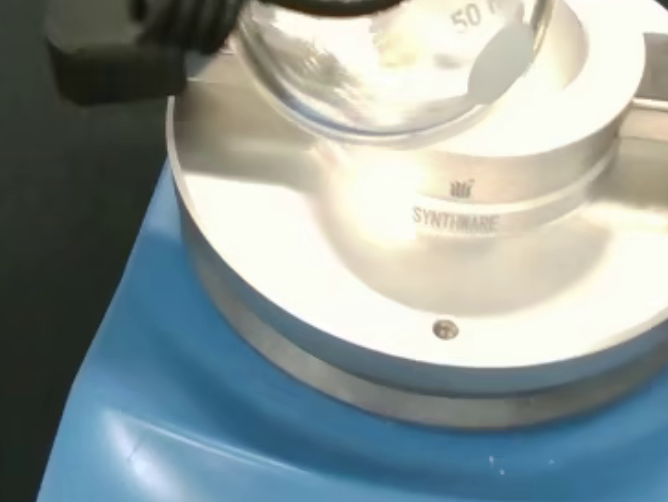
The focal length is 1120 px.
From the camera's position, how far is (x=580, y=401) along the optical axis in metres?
0.26

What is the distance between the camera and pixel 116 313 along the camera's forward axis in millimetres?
278

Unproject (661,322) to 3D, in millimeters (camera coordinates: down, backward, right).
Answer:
(16, -244, 72)

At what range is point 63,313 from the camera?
0.34 m

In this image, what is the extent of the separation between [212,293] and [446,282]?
0.06 metres

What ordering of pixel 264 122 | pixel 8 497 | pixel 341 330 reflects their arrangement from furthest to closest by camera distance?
pixel 8 497 → pixel 264 122 → pixel 341 330

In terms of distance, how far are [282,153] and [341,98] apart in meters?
0.05

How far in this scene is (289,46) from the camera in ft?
0.72

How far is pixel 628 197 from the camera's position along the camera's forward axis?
0.858ft

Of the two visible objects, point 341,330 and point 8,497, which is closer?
point 341,330

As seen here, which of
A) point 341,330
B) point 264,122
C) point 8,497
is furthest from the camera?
point 8,497

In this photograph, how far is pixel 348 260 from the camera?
0.25 metres

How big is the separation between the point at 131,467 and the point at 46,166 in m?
0.15

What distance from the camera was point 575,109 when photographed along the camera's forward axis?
24.4 centimetres

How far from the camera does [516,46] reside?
21.9 centimetres

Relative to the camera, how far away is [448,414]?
254mm

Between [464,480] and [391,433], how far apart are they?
2.0 cm

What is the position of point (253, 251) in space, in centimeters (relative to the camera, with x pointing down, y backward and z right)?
(0.0, -25.2, -1.8)

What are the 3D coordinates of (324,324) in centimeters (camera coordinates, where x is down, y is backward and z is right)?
(1.6, -24.1, -0.2)

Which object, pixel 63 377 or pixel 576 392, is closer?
pixel 576 392

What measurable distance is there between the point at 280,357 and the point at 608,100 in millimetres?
94

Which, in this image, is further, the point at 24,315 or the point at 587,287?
the point at 24,315

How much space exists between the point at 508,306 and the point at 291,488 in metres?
0.06
